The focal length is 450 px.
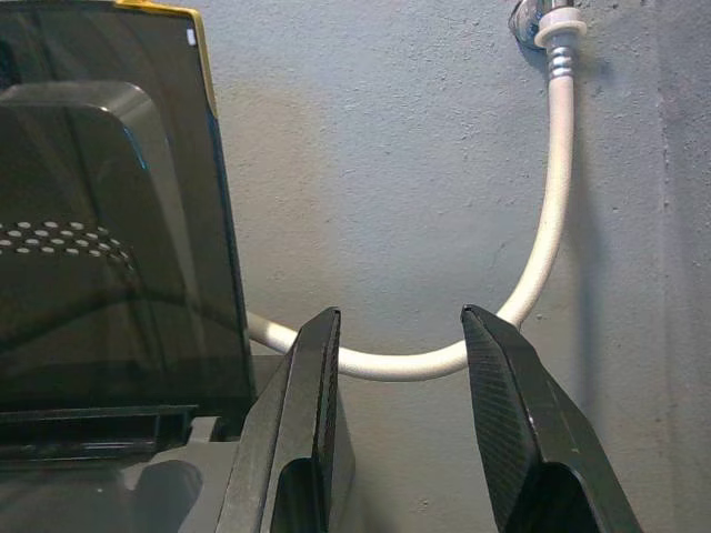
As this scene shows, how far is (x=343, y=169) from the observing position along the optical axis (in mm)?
420

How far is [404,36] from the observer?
38.9 cm

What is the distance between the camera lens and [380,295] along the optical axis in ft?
1.478

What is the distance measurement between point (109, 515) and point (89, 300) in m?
0.134

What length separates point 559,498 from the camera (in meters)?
0.067

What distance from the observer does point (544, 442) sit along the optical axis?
0.068 m

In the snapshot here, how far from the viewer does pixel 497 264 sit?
1.441 feet

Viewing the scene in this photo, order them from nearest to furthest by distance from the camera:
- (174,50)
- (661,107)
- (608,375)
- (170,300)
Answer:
(174,50) → (170,300) → (661,107) → (608,375)

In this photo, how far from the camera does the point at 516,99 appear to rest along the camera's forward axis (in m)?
0.393

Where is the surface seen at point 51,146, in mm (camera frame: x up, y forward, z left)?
(68, 264, 179)

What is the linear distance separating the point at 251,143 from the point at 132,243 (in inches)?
7.02

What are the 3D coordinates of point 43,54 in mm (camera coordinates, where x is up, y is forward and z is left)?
(116, 253, 176)

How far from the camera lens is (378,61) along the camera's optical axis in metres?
0.394

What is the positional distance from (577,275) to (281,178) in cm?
29.5

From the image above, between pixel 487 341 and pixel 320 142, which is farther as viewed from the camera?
pixel 320 142

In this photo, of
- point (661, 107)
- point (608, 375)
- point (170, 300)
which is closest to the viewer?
point (170, 300)

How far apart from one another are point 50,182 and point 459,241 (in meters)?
0.332

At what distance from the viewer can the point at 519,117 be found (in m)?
0.398

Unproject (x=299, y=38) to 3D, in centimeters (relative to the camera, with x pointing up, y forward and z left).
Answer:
(19.6, 39.4, 4.9)

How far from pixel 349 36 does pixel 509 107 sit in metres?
0.153

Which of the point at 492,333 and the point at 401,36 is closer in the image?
the point at 492,333

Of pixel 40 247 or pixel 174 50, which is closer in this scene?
pixel 174 50

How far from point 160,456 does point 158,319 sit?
0.082 m
